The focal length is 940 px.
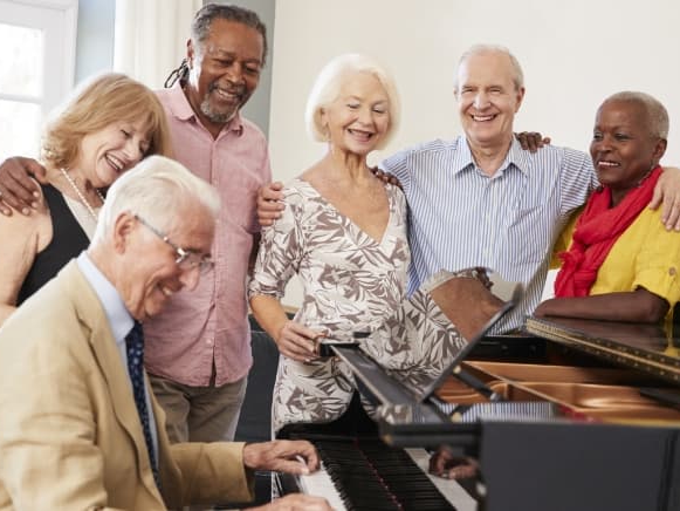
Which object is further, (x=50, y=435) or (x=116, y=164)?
(x=116, y=164)

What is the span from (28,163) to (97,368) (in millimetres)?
837

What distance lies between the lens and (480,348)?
7.36ft

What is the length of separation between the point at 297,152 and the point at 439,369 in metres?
3.57

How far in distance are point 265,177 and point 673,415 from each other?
1.51m

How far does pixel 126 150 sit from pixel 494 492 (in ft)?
4.53

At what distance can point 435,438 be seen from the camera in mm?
1256

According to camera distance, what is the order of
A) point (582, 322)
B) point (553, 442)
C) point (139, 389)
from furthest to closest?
point (582, 322) → point (139, 389) → point (553, 442)

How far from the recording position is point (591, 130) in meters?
3.74

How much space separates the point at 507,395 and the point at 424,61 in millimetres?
3134

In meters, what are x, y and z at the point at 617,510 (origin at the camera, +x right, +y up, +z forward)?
(0.38, -0.35, 1.27)

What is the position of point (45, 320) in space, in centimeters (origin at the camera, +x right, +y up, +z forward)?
(-50, -11, 158)

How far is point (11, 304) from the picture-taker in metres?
2.20

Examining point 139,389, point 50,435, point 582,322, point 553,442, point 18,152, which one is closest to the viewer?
point 553,442

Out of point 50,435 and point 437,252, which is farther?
point 437,252

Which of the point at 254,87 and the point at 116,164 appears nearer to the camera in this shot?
the point at 116,164

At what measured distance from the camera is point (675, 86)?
11.3 ft

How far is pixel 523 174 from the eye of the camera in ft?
8.72

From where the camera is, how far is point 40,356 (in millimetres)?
1537

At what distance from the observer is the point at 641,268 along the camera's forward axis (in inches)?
89.5

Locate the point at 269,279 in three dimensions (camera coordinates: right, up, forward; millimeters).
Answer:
(-185, -63, 2461)

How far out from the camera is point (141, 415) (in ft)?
5.82

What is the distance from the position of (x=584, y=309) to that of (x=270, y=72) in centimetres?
380
